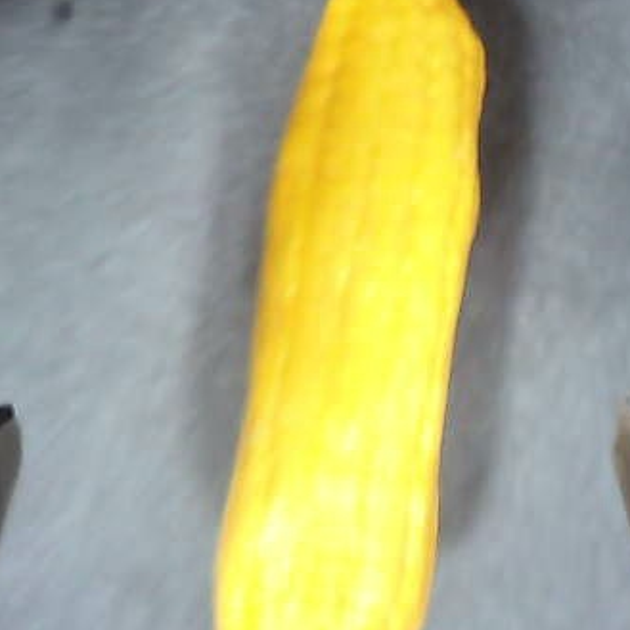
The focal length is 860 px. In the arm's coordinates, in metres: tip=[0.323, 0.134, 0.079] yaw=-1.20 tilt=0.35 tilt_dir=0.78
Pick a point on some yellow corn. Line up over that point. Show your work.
Yellow corn: pixel (330, 525)
Where the gripper would land: (361, 427)
Gap right in the image ≈ -0.005 m
Gap up in the image ≈ -0.018 m
Image right, in the arm's axes = (cos(yaw), sin(yaw)) = (cos(-1.20), sin(-1.20)) = (0.362, -0.932)
Image up, in the arm's axes = (-sin(yaw), cos(yaw)) = (0.932, 0.362)
Move = gap right × image right + gap up × image up = -0.005 × (0.362, -0.932) + (-0.018) × (0.932, 0.362) = (-0.019, -0.002) m
Target = tip + move = (0.323, 0.134) + (-0.019, -0.002) = (0.304, 0.132) m
Length of the move = √((-0.019)² + (-0.002)²) = 0.019 m
Lined up before moving (within 0.02 m)? 0.019 < 0.02, so yes
